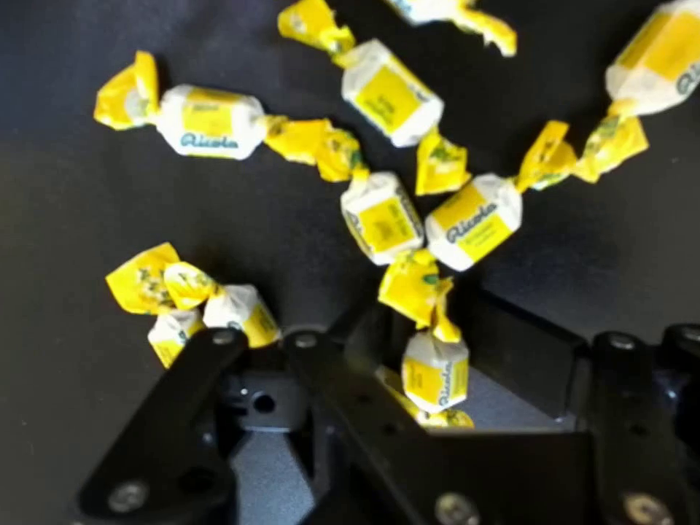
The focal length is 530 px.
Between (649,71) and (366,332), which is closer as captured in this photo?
(649,71)

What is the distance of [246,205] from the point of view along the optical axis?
0.15 m

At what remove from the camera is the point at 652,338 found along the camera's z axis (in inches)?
6.41

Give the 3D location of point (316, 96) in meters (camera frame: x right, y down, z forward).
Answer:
(-0.009, -0.043, 0.137)

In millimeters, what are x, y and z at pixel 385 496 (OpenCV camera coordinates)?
(5, 35, 80)

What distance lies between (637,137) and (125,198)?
0.14 meters

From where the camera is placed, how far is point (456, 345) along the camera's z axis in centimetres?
14.4

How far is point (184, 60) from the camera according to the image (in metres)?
0.14

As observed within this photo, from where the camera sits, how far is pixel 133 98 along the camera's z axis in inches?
5.16

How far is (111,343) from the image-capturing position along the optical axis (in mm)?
176

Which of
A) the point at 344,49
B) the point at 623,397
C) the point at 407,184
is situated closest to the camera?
the point at 623,397

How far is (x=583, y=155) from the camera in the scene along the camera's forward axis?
0.424 feet

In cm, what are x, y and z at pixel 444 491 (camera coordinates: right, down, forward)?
(1.3, 3.1, 7.3)

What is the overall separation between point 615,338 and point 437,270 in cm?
4.5

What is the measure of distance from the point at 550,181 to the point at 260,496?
0.330 ft

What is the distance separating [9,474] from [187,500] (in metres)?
0.18

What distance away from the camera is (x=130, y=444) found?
8.8 centimetres

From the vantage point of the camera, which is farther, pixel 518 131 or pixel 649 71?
pixel 518 131

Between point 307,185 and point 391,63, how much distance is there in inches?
1.64

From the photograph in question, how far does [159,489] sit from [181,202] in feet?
0.30

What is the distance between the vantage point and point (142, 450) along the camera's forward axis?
0.09m

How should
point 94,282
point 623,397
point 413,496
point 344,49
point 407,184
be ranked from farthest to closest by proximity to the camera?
point 94,282 > point 407,184 > point 344,49 > point 623,397 > point 413,496

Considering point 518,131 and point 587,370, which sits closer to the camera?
point 587,370
